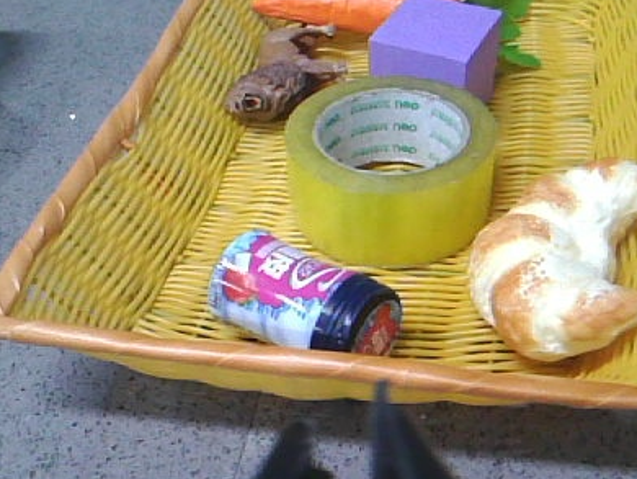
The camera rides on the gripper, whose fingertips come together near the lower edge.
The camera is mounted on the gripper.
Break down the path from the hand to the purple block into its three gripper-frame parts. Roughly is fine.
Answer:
right by 2 inches, up by 1 inch, forward by 15 inches
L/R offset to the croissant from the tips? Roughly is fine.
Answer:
right by 3 inches
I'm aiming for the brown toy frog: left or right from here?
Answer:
left
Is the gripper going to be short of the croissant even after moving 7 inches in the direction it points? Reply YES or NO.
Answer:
YES
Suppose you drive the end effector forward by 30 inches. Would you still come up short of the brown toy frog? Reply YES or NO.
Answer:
NO
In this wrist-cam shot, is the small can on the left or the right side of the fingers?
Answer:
left
